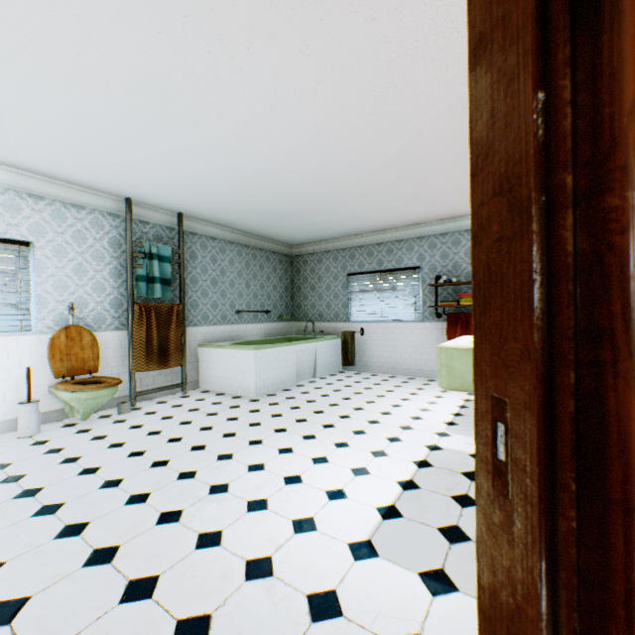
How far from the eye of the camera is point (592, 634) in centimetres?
49

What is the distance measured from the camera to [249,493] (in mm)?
2412

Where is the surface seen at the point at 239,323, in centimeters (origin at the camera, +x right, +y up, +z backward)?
(-171, -14, -697)

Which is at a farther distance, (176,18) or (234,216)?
(234,216)

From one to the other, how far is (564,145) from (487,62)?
28 cm

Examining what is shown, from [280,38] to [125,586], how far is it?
334cm

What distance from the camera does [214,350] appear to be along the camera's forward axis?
584 cm

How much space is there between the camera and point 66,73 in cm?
240

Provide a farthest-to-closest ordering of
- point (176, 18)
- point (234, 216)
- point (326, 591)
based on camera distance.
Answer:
point (234, 216)
point (176, 18)
point (326, 591)

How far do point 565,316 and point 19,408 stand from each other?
5455 millimetres

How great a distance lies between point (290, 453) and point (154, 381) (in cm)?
338

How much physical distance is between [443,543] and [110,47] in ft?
12.6

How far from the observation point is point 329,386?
601 centimetres

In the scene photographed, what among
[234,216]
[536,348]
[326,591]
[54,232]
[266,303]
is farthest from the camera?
[266,303]

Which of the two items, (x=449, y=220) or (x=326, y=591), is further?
(x=449, y=220)

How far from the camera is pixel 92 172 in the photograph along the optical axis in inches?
157

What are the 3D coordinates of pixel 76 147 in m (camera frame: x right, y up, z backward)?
(-2.59, 1.83, -3.42)

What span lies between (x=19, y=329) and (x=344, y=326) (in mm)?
5777

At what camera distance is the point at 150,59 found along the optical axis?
2.28 meters

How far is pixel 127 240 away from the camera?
4.85 meters

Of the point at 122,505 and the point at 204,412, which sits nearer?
the point at 122,505

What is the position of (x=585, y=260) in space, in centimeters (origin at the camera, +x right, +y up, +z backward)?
(41, 9, -49)

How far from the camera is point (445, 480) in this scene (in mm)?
2543
